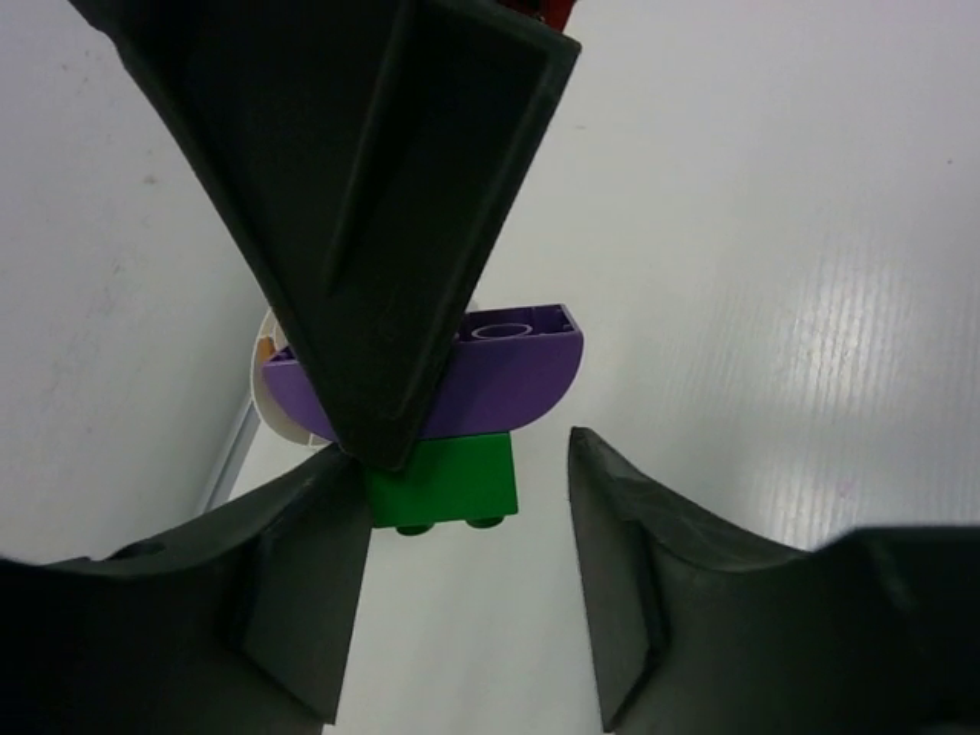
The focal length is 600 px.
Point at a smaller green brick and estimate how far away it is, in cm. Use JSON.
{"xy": [444, 489], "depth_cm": 12.4}
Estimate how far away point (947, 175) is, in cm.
33.3
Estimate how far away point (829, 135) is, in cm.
37.5
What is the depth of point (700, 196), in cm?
40.0
